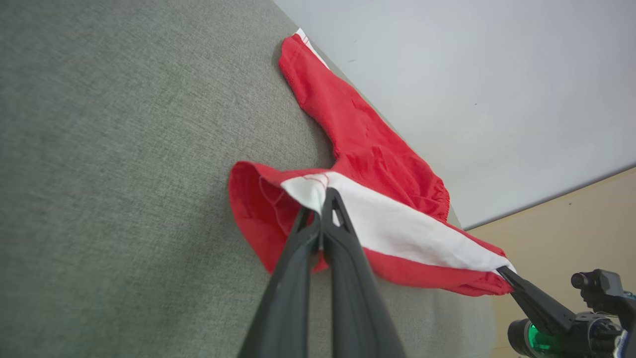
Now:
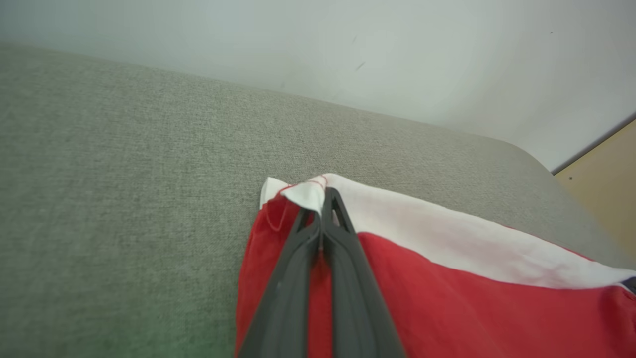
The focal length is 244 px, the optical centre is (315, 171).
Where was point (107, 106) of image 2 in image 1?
out of view
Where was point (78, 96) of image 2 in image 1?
out of view
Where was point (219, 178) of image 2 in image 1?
[258, 13]
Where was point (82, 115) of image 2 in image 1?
out of view
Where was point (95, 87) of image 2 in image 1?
out of view
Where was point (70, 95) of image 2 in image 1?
out of view
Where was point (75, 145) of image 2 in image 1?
out of view
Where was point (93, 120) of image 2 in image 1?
out of view
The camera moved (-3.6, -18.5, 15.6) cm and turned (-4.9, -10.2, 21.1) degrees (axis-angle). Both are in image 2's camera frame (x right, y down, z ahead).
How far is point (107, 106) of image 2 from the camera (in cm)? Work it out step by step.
In image 1: out of view, so can't triangulate
Estimated depth ≈ 12.4 cm
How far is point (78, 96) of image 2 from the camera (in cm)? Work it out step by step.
In image 1: out of view, so can't triangulate
Estimated depth ≈ 12.0 cm
